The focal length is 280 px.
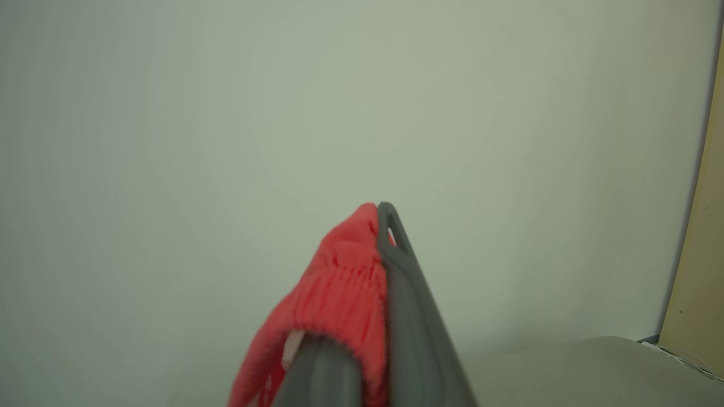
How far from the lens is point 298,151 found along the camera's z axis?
0.630 m

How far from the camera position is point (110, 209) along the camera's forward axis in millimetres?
594

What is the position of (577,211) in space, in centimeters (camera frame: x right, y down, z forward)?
(57.0, -3.6, 73.7)

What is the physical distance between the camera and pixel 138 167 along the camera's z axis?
58.7 centimetres

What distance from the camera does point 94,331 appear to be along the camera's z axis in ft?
2.089

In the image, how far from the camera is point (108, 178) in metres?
0.581

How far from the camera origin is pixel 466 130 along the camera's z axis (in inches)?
25.87

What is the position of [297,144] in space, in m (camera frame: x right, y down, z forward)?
(-0.148, -0.180, 0.627)

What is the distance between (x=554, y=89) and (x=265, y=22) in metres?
0.668

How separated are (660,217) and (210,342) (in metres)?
1.288

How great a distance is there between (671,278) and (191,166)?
139.7 cm

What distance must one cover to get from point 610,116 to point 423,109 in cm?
48.6

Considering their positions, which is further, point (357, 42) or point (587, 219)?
point (587, 219)

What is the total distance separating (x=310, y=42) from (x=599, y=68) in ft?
2.258

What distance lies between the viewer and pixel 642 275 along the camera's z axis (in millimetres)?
820

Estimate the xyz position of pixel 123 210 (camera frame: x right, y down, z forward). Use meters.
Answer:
(-0.528, -0.032, 0.600)

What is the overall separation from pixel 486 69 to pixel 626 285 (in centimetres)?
76.5

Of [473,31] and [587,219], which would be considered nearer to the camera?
[473,31]

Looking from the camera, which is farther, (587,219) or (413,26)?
(587,219)

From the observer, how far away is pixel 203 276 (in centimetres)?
66.1

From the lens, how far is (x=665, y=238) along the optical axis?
31.41 inches
